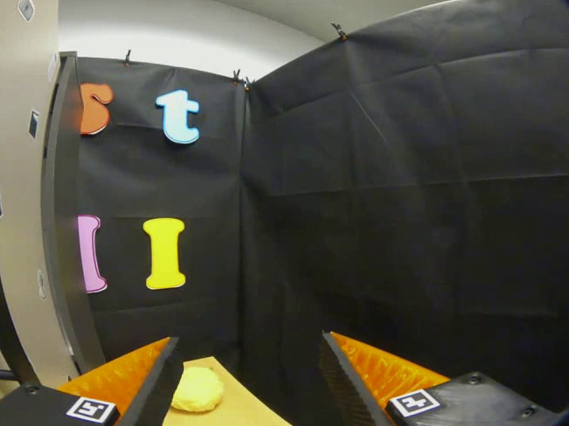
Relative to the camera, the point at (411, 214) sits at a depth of 62.2cm.
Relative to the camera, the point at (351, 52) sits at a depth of 73.4cm.
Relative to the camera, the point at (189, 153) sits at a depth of 104.6cm.
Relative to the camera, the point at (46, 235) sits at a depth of 29.6cm.
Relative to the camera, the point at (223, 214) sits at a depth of 113.8cm.
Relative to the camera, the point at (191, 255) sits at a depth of 103.3cm.
